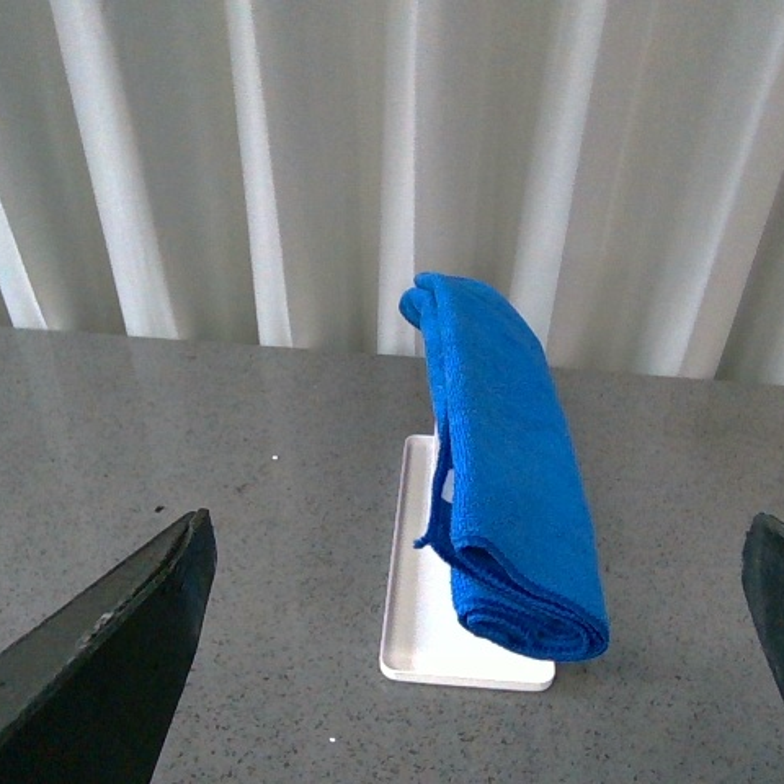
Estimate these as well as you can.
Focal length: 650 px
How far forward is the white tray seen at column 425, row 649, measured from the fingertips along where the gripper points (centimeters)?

20.0 centimeters.

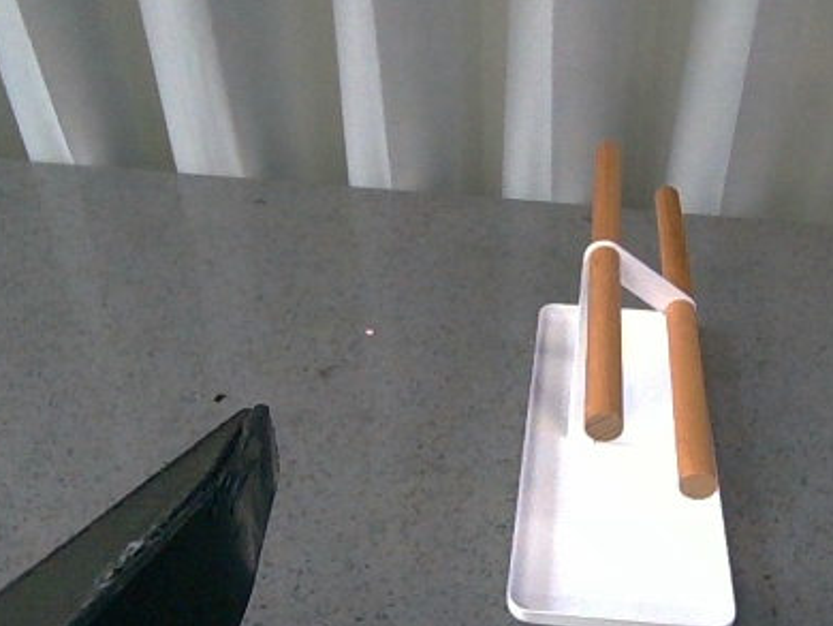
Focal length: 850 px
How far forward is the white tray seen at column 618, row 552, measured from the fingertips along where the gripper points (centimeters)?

22.1 centimeters.

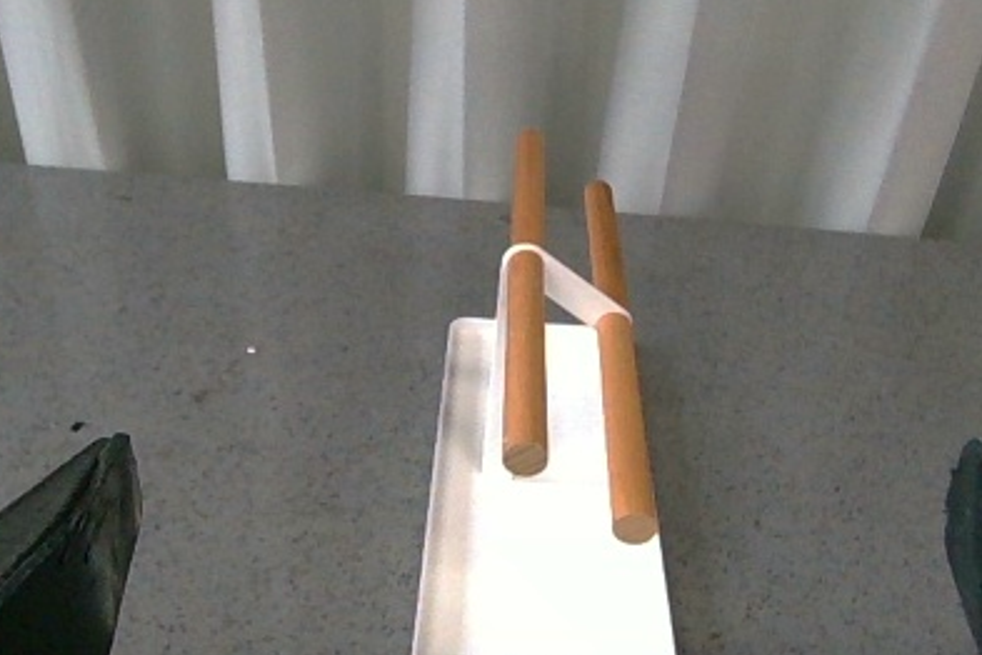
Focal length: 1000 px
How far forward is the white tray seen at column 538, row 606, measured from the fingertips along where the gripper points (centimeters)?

22.3 centimeters.

